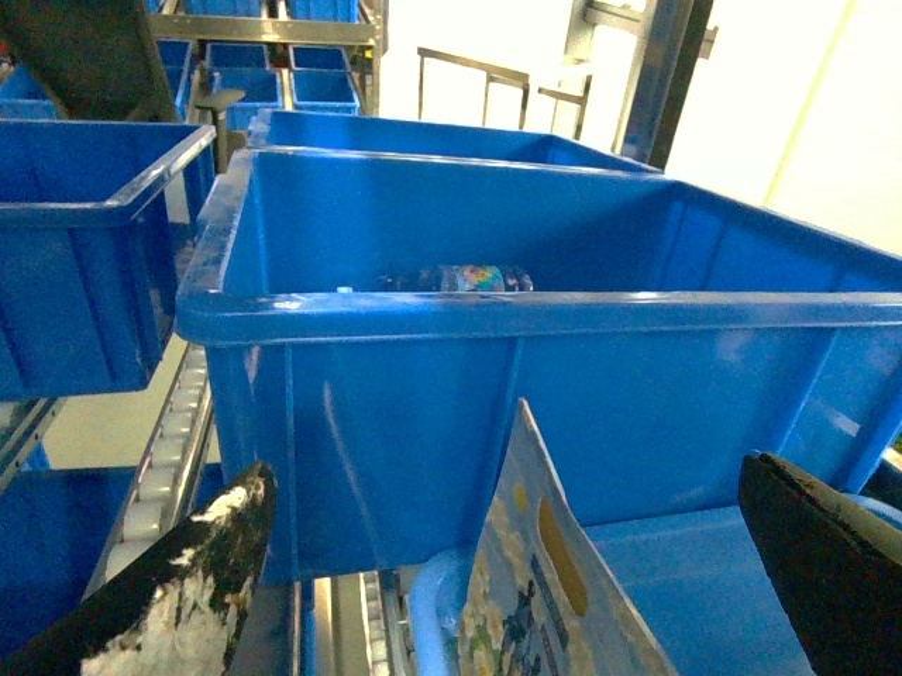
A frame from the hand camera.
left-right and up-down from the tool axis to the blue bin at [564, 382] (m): 0.040 to the right, 0.084 down
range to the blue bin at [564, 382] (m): 0.275
